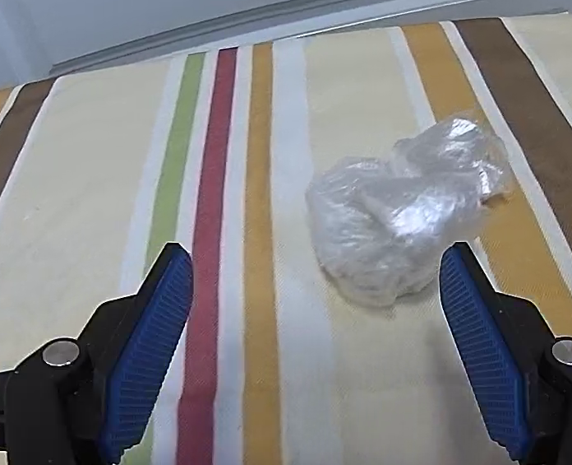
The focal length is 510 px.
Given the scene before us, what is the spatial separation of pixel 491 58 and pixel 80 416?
0.249 metres

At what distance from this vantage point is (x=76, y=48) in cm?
50.6

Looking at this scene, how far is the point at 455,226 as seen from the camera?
14.9cm

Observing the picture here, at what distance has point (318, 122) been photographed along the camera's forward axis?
231mm

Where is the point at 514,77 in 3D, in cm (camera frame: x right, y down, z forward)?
(11.5, -7.4, 22.7)

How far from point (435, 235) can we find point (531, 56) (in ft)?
0.500

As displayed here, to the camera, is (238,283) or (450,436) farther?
(238,283)

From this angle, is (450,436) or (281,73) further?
(281,73)

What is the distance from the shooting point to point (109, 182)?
232 millimetres

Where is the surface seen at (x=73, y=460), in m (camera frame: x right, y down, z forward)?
(-0.030, 0.033, 0.062)

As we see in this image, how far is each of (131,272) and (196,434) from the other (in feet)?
0.242

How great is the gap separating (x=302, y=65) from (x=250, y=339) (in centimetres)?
15.8

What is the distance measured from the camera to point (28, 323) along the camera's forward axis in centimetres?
18.8

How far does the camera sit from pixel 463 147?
5.82 inches

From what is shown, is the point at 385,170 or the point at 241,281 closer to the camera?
the point at 385,170

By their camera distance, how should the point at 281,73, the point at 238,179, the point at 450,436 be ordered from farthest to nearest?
the point at 281,73 → the point at 238,179 → the point at 450,436

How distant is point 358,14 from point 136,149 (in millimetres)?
391

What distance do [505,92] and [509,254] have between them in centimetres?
9.5

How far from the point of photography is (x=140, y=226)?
21.1 cm

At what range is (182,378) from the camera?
0.544 ft

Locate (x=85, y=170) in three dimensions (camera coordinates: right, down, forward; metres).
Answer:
(-0.101, -0.027, 0.240)

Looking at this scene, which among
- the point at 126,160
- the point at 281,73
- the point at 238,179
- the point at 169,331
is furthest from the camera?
the point at 281,73

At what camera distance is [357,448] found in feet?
0.463
